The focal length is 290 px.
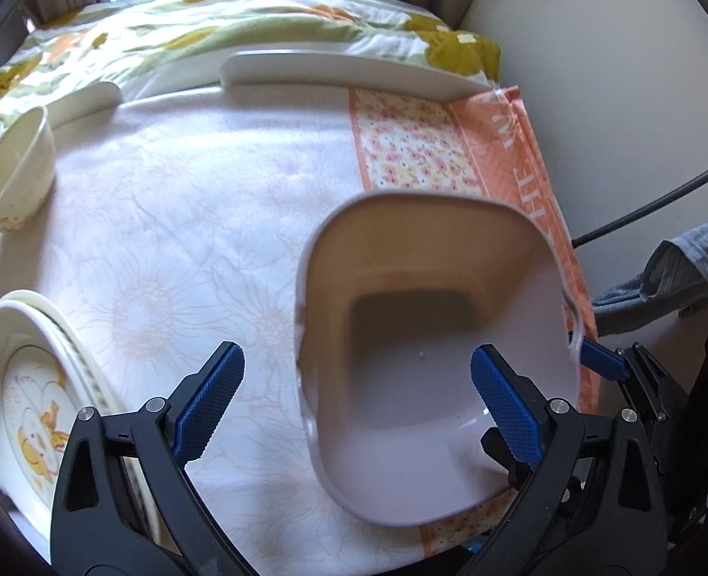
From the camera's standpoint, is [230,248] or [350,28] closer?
[230,248]

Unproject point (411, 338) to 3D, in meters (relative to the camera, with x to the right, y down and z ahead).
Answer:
(0.036, 0.032, 0.179)

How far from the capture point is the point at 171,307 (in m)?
0.150

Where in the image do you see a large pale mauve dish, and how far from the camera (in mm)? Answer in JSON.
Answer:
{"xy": [442, 391], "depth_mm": 174}

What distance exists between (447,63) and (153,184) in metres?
0.706

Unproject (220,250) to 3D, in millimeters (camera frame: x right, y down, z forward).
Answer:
(-85, -23, 167)

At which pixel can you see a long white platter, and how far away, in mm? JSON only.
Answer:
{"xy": [349, 70], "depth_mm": 209}

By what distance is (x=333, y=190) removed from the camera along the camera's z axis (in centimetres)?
19.7

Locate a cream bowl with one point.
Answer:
(20, 172)

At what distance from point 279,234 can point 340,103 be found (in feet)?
0.466

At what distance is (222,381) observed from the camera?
0.093 meters

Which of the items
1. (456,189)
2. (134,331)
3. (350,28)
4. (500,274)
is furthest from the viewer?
(350,28)

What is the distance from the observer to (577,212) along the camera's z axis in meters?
0.566

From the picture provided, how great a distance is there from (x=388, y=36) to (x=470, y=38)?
22.4 centimetres

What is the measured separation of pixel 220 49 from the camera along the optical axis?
0.371 metres

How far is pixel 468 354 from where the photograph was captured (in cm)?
18.5

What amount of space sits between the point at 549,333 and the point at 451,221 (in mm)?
98

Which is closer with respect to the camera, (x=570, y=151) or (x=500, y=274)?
(x=500, y=274)

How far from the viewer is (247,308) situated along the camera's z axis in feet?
0.535

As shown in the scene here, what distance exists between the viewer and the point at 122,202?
15.4cm
